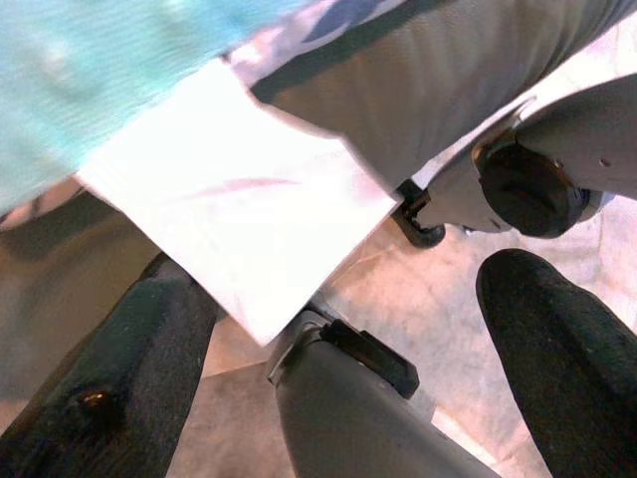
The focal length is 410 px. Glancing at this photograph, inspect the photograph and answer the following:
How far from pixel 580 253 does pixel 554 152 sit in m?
0.61

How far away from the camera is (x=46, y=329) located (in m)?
0.15

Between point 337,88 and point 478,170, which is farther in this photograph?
point 478,170

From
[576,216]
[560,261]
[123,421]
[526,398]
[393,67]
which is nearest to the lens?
[123,421]

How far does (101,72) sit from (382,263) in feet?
2.03

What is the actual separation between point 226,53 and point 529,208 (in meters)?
0.31

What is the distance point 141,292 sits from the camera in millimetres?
75

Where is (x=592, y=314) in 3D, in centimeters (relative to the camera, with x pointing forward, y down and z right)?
(7.0, 1.3, 4.8)

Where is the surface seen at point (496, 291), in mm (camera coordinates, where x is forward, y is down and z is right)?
(95, 12, 41)

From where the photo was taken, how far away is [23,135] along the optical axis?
0.09 metres

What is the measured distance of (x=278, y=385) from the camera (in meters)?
0.31

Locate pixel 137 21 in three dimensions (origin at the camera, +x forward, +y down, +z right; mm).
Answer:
(90, -49, -41)

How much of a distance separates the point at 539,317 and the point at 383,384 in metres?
0.19

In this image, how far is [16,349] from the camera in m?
0.14

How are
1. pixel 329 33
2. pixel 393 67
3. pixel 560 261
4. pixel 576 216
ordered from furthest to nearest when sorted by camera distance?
pixel 560 261
pixel 576 216
pixel 393 67
pixel 329 33

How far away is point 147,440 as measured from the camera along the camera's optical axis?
0.06 metres

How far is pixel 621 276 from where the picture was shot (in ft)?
2.69

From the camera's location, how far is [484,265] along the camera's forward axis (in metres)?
0.10

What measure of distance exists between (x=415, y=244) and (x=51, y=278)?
0.61 metres

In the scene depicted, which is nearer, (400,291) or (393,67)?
(393,67)

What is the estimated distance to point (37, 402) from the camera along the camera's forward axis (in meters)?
0.06

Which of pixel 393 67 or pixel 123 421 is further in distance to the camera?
pixel 393 67

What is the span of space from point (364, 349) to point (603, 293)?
739 mm
